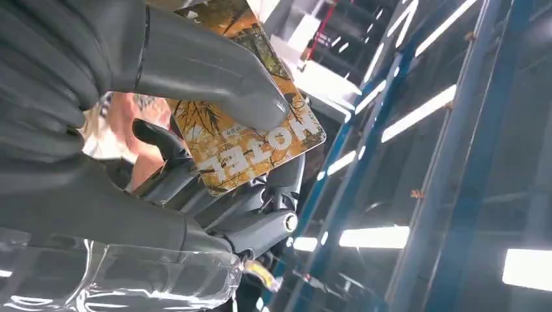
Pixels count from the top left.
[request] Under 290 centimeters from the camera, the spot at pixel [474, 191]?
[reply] yes
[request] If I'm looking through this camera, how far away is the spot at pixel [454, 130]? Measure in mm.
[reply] approximately 2588 millimeters
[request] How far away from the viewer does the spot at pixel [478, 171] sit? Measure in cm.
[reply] approximately 221.4 centimeters
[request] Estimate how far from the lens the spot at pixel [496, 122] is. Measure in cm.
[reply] approximately 234.3 centimeters
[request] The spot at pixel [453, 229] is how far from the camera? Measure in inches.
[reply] approximately 81.3 inches
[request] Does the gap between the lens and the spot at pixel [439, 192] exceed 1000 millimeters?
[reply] yes
